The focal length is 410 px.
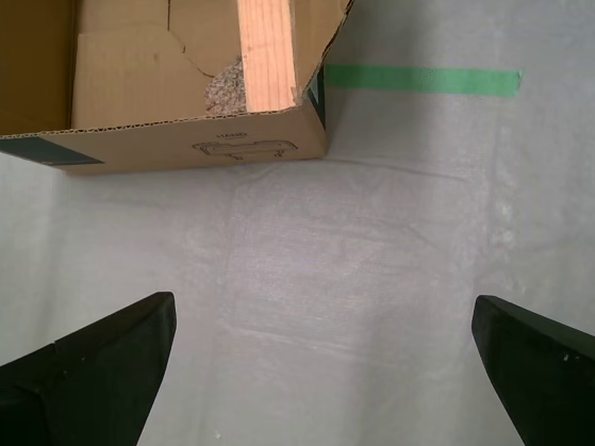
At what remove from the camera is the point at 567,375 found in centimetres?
7.5

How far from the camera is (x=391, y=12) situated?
12.74 inches

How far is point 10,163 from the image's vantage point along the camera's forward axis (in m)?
0.38

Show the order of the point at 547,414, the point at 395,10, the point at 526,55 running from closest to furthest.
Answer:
the point at 547,414 → the point at 526,55 → the point at 395,10

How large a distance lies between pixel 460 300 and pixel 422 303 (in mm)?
26

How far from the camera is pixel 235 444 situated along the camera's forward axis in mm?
303

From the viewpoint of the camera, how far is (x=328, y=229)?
1.019ft

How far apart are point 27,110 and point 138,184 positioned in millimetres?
100

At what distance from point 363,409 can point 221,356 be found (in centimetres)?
11.2

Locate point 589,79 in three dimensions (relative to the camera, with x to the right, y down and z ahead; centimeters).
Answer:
(19.9, -9.8, 28.7)

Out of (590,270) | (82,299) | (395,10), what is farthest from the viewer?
(82,299)

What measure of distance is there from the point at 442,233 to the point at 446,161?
52 mm

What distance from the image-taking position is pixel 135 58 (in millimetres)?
356

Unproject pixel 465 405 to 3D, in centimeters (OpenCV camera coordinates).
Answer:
(11.3, 12.3, 27.4)

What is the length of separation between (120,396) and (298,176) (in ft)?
0.84

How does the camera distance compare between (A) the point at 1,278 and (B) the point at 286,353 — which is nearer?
(B) the point at 286,353

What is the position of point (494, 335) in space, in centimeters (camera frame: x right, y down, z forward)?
(4.7, 2.7, 9.7)

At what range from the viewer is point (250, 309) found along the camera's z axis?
0.31 m

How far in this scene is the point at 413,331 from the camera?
28.8 centimetres

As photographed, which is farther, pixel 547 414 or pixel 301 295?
pixel 301 295

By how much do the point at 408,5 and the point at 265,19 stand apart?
123 millimetres

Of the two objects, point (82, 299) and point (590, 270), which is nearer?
point (590, 270)

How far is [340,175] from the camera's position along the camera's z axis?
31.5 centimetres
